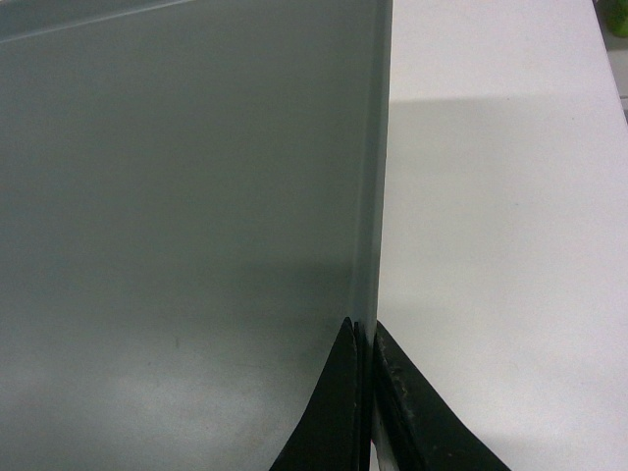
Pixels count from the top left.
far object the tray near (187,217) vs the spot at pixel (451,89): spot at pixel (451,89)
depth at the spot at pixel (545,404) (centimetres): 21.2
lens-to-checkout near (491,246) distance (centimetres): 25.1
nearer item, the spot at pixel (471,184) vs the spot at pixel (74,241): spot at pixel (74,241)
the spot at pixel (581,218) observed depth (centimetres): 24.8
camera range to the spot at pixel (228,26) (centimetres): 17.4
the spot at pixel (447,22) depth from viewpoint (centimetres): 33.6
